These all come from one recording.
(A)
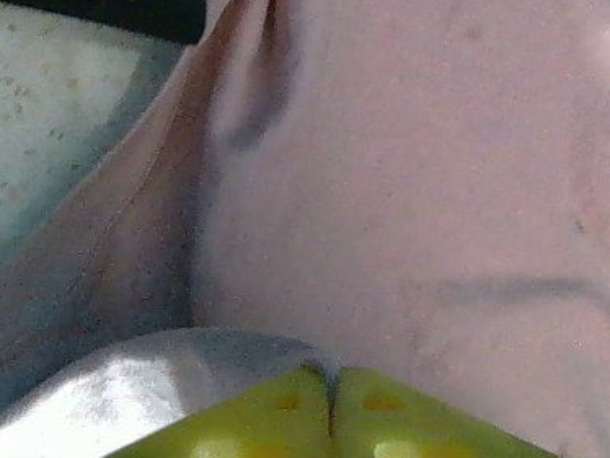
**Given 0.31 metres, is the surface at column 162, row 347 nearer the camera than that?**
yes

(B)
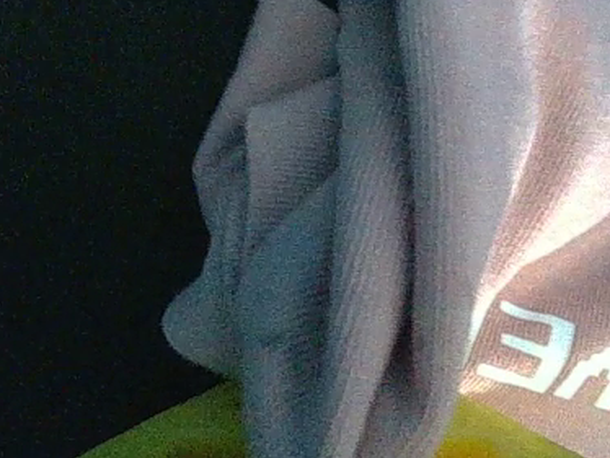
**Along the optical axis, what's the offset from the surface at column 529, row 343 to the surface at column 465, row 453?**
-0.029 metres

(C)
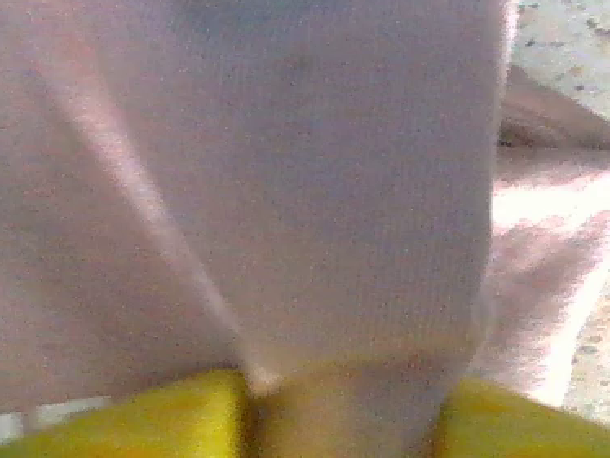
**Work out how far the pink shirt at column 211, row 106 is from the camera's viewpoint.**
0.106 metres

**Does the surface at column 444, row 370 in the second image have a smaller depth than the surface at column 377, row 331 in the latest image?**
yes

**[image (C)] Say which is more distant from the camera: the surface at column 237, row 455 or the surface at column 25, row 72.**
the surface at column 25, row 72

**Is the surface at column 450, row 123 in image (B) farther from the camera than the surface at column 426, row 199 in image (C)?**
no

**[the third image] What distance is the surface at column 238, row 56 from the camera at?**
0.104 metres

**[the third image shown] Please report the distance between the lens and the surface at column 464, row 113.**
0.104 metres

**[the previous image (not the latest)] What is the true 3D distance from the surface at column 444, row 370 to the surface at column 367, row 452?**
0.011 metres

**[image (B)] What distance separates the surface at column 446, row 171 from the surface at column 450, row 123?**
0.006 metres

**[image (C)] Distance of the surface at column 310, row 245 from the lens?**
0.105 metres

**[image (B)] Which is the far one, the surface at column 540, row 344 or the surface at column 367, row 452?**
the surface at column 540, row 344

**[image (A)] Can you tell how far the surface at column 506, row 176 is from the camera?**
0.274 metres

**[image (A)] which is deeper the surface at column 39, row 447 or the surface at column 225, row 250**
the surface at column 225, row 250

